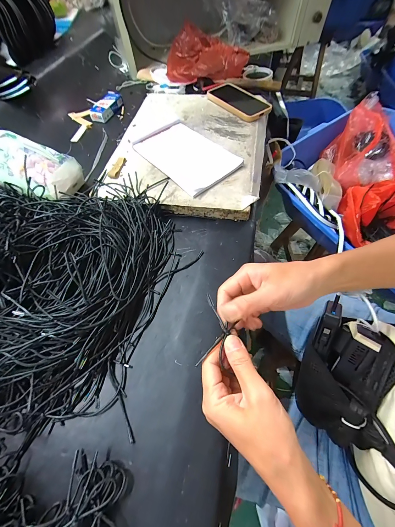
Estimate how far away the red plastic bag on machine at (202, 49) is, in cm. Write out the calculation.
Edges: (168, 53), (249, 53)
Real size ≈ 24.7 cm
Size in the image = 249 - 168 = 81 px
Focal length ≈ 220 px
Depth = focal length × real size / size in the image = 220 × 24.7 / 81 = 67.1 cm
